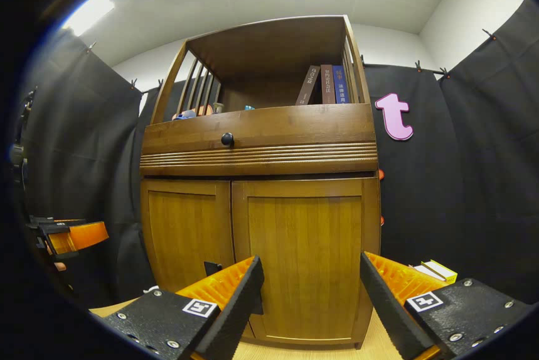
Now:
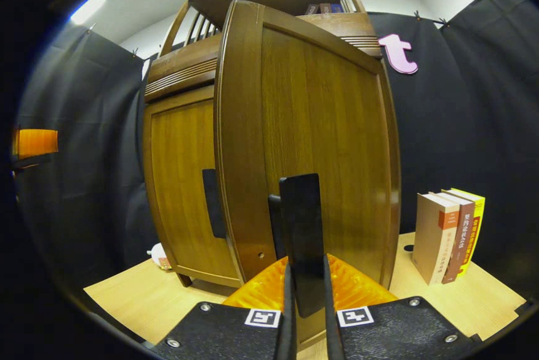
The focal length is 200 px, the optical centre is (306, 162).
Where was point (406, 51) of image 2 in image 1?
[403, 113]
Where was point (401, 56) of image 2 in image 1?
[397, 120]
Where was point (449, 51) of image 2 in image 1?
[446, 108]
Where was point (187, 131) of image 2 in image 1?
[185, 221]
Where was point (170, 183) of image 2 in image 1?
[169, 259]
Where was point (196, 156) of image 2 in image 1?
[194, 244]
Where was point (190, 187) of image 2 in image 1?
[189, 267]
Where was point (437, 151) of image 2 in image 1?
[423, 217]
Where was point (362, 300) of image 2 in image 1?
on the gripper
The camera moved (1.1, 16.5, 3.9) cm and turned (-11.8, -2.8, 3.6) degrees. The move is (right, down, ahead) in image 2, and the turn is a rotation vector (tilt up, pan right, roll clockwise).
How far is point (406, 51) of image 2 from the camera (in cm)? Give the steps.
Match in image 1: (403, 113)
Lens distortion: too large to triangulate
Depth ~ 87.2 cm
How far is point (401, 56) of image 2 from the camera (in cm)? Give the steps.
Match in image 1: (397, 120)
Lens distortion: too large to triangulate
Depth ~ 87.0 cm
